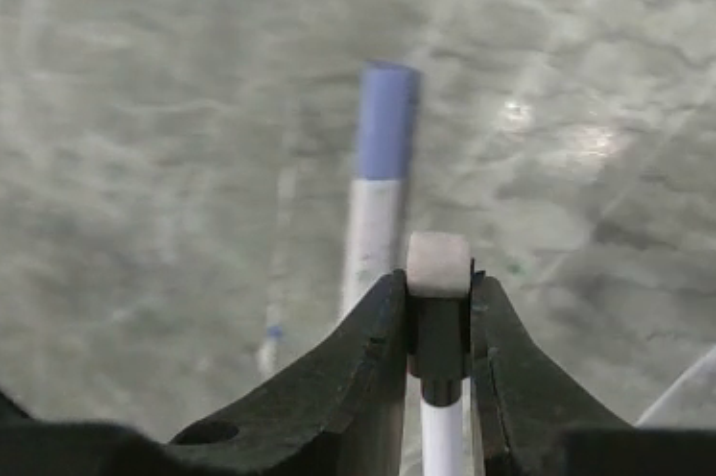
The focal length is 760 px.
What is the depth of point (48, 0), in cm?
27.8
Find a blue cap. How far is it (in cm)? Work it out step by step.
Position in the image: (388, 87)
Opposite edges: (383, 178), (391, 63)
Span in the image = sqrt((391 - 383)^2 + (178 - 63)^2) = 115 px
True span: about 3.1 cm
Depth = focal length * true span / span in the image = 760 * 3.1 / 115 = 20.5 cm
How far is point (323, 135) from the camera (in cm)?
22.2
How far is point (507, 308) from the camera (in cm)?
12.3
